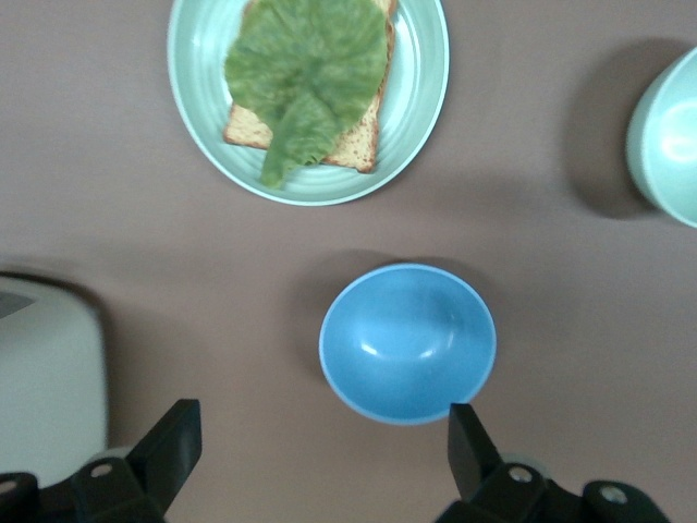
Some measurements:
How long would a straight line from pixel x=402, y=244 to pixel x=443, y=101 be (cm)?
11.8
Tell me how far into the scene pixel x=443, y=101 sits, measured from the camera. Answer in cm.
32.8
How far is pixel x=636, y=274 from where the picture was taken (cm)?
36.0
what depth is pixel x=368, y=116 at
Answer in cm.
30.8
Is pixel x=402, y=244 less than 20 cm from the camera?
no
I'd like to know the distance between pixel x=462, y=155 and pixel x=576, y=306. Answer in cm.
16.9
